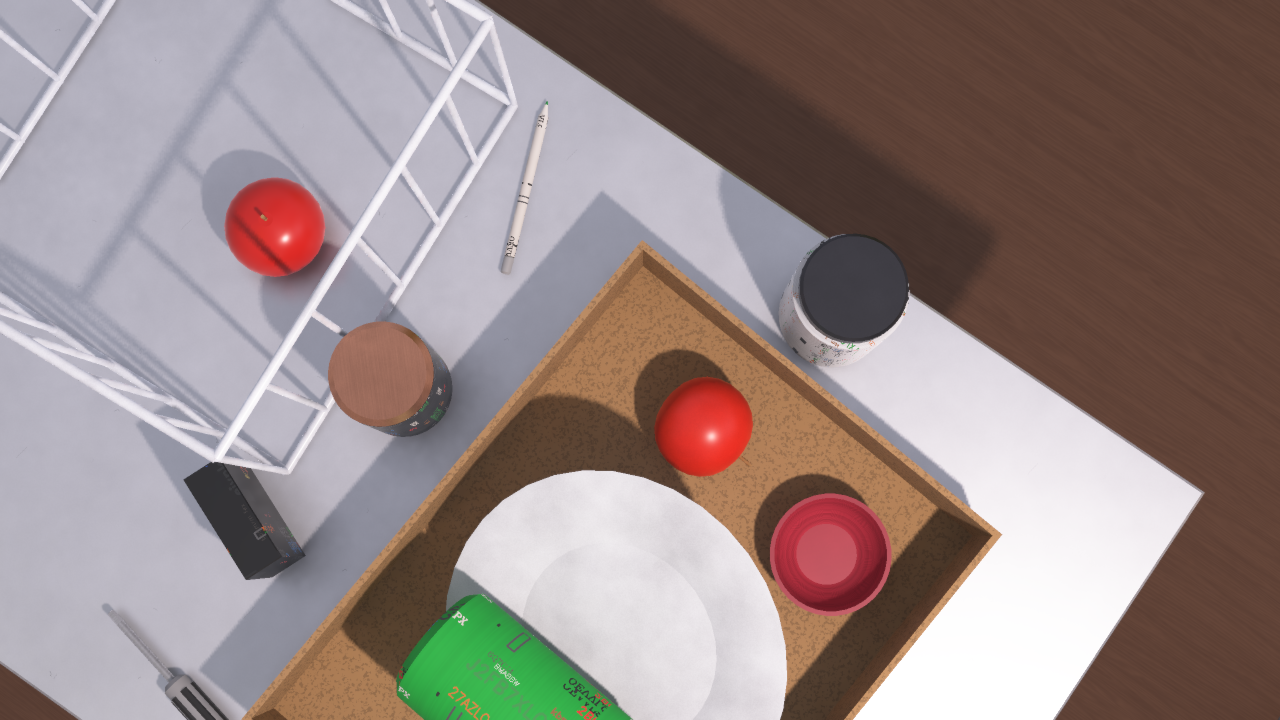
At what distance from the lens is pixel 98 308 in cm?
126.9

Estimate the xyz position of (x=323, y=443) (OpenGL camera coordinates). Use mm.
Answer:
(-217, -57, -1259)

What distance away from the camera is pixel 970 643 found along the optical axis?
1.25m

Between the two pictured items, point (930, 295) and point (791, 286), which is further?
point (930, 295)

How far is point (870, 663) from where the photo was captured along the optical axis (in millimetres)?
1238

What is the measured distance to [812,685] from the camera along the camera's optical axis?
1240 mm

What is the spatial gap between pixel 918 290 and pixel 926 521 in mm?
712

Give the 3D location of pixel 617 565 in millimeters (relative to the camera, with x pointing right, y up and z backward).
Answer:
(-14, -130, -1166)

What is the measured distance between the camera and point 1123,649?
1.90m

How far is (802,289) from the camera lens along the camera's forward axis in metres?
1.12

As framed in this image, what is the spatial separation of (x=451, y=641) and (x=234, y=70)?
44.2cm

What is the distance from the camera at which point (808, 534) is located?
124.6cm

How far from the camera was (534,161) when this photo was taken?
1.27 metres

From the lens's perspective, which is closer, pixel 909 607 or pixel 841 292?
pixel 841 292

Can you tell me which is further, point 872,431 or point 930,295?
point 930,295

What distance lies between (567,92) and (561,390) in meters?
0.21

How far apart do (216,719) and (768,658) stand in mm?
379
